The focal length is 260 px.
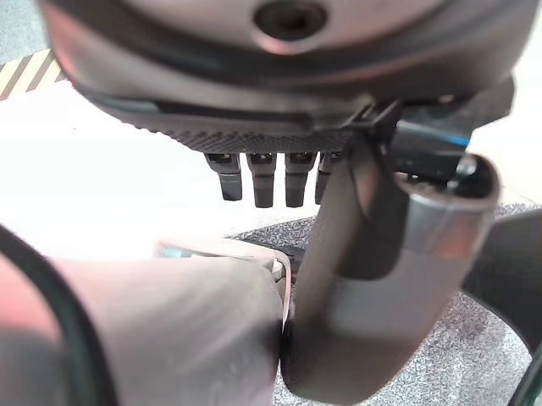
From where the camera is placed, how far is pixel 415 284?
0.067 m

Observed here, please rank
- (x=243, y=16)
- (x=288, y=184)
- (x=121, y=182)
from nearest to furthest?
(x=243, y=16)
(x=288, y=184)
(x=121, y=182)

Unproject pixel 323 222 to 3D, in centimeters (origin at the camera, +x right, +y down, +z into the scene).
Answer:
(1.3, 0.3, 8.1)

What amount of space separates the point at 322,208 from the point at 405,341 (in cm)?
4.9

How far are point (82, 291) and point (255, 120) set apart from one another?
0.062 meters

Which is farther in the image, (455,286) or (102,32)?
(455,286)

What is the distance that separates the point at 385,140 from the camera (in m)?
0.061

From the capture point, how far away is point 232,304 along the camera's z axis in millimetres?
95

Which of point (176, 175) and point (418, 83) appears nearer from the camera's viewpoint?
point (418, 83)

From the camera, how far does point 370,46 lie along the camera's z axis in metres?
0.049

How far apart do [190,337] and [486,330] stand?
65.2 cm

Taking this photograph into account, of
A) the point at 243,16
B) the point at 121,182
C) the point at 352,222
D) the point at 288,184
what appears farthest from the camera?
the point at 121,182

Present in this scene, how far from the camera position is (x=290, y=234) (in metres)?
0.539

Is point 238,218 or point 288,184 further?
point 238,218

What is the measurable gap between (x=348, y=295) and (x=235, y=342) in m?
0.044

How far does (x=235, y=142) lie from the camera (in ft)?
0.266

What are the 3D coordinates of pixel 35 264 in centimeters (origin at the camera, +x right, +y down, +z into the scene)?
(-6.2, 1.2, 6.4)

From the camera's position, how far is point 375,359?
87mm

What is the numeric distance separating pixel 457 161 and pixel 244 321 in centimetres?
8.4

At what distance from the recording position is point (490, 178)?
0.202 ft

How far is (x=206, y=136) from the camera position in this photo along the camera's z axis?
7.7 centimetres

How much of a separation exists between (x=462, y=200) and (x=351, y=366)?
2.73 inches

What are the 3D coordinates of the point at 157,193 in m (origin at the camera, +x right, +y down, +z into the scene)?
(-0.268, -0.045, 0.551)
